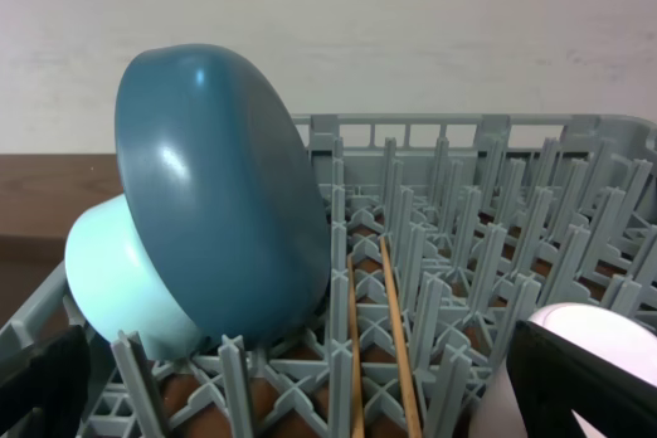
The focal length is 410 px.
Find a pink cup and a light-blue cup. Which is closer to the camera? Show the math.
Pink cup: pixel (599, 330), depth ~ 17.6 cm
Light-blue cup: pixel (121, 293), depth ~ 22.4 cm
Depths: 17.6 < 22.4
Closer to the camera: pink cup
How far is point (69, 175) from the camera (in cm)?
57.8
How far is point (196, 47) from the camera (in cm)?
21.6
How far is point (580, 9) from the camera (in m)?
0.514
